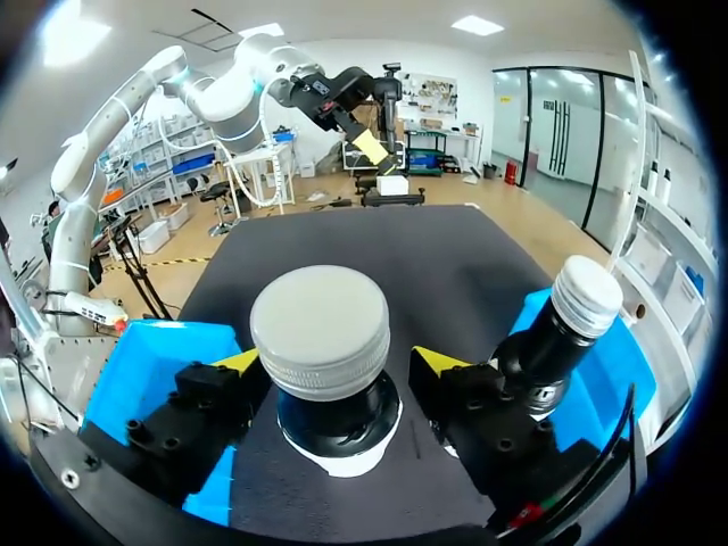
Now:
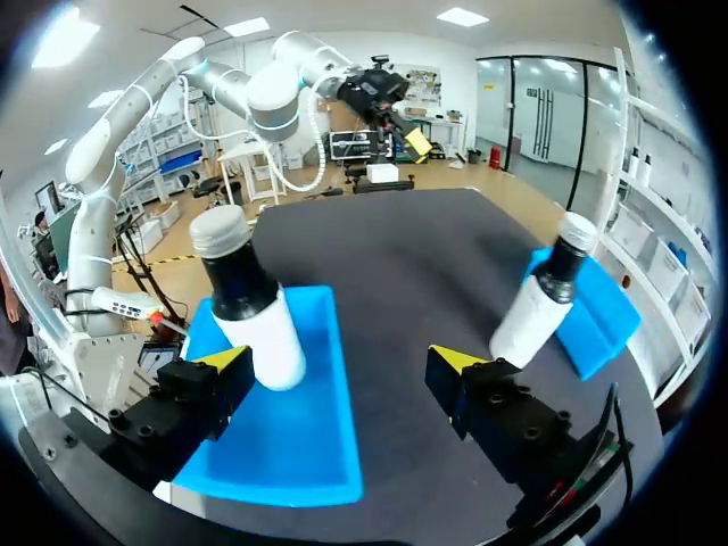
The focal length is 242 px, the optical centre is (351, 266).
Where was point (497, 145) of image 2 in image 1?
[513, 159]
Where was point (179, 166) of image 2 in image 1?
[191, 168]
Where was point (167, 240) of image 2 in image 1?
[174, 241]
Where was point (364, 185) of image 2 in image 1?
[373, 198]
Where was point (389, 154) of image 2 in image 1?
[402, 165]
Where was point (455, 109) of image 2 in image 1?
[471, 122]
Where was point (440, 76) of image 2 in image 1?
[457, 87]
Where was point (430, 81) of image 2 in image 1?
[446, 92]
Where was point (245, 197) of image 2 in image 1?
[253, 203]
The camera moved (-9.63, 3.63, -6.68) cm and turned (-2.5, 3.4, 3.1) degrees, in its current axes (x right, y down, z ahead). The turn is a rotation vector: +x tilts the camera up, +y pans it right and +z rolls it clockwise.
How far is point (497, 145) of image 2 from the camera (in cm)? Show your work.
In image 1: (513, 159)
Lens distortion: too large to triangulate
Depth by eye ≈ 337.7 cm
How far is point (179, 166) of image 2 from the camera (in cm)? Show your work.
In image 1: (191, 168)
Lens distortion: too large to triangulate
Depth by eye ≈ 286.9 cm
